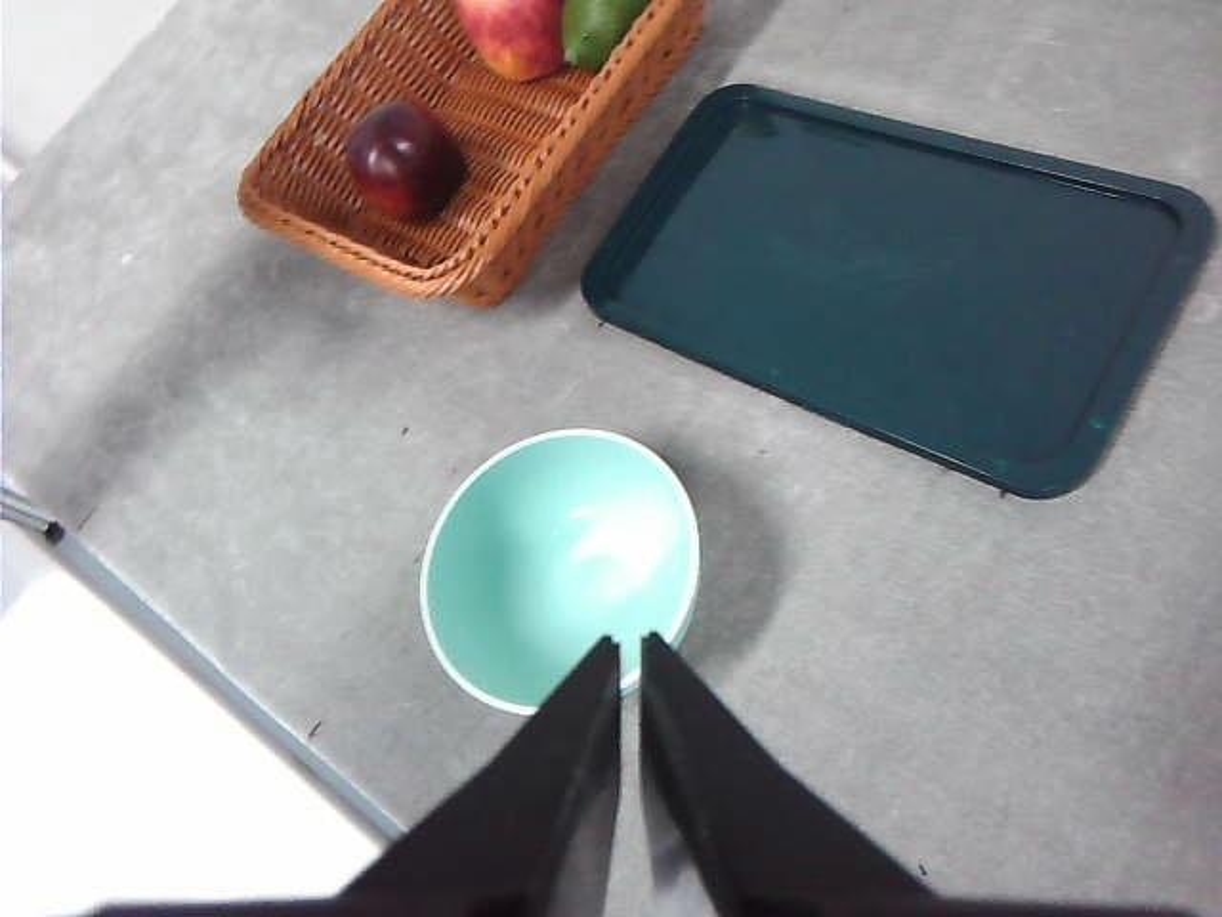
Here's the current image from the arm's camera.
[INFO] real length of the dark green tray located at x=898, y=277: 27.0 centimeters
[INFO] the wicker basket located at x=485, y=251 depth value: 42.7 centimeters
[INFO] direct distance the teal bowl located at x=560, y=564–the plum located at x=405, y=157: 25.2 centimeters
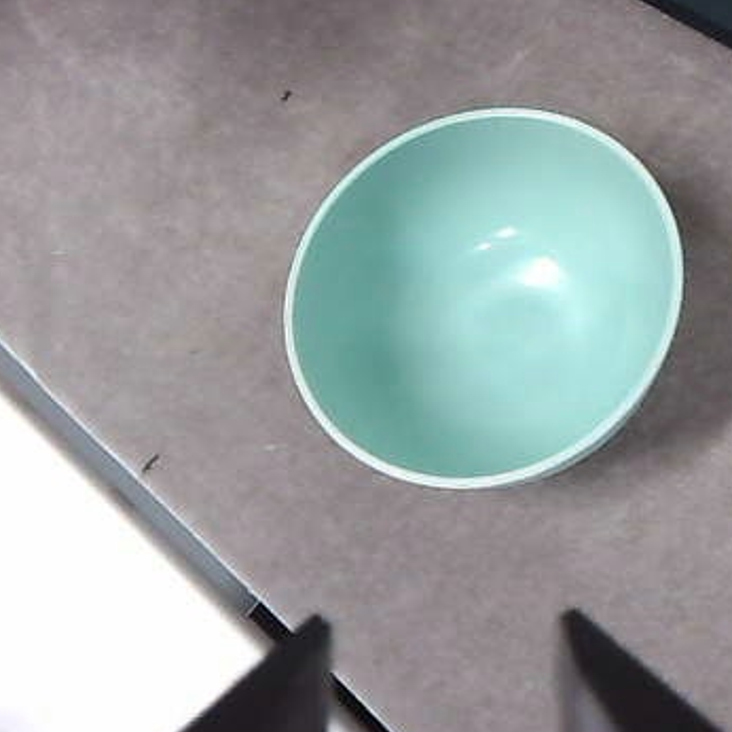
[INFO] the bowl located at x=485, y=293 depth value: 33.6 centimeters
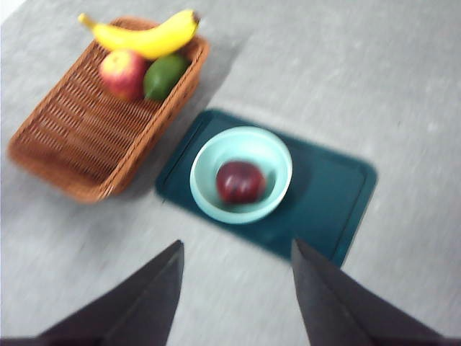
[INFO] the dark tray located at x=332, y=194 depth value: 41.2 centimeters
